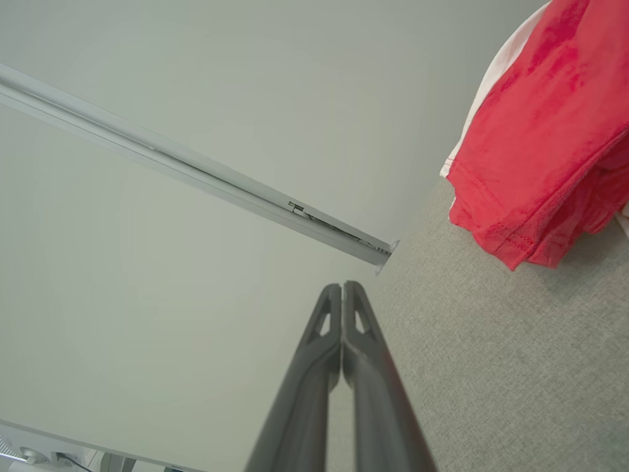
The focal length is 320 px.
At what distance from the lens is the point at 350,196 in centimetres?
72.9

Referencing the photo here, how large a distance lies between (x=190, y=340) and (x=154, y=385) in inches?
7.96

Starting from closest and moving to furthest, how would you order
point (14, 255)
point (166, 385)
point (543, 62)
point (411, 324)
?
point (543, 62), point (411, 324), point (14, 255), point (166, 385)

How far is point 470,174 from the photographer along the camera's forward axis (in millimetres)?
240

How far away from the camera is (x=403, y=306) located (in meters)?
0.322

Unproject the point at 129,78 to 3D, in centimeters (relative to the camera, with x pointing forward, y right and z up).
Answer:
(65.1, -34.8, 29.6)

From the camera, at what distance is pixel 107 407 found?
0.953 m

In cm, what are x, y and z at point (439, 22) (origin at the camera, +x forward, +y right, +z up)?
(60.6, 23.1, 39.4)

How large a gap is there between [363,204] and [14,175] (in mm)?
749

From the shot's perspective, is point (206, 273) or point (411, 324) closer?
point (411, 324)

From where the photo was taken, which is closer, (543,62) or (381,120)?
(543,62)

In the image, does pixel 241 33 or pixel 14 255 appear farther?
pixel 14 255

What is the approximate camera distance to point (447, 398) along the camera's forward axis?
20.6 cm

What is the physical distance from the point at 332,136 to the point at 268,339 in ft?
1.802

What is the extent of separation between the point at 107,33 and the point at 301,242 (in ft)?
1.751

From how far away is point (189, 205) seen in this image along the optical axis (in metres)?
0.740

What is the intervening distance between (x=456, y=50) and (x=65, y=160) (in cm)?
81.4

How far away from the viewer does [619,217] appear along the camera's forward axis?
16.0 centimetres

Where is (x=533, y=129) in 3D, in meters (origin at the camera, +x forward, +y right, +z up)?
(0.189, 0.131, 0.064)

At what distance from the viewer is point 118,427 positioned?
0.984 metres

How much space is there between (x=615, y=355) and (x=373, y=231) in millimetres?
633

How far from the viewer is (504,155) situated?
8.02 inches

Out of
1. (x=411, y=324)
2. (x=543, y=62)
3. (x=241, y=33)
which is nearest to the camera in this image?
(x=543, y=62)
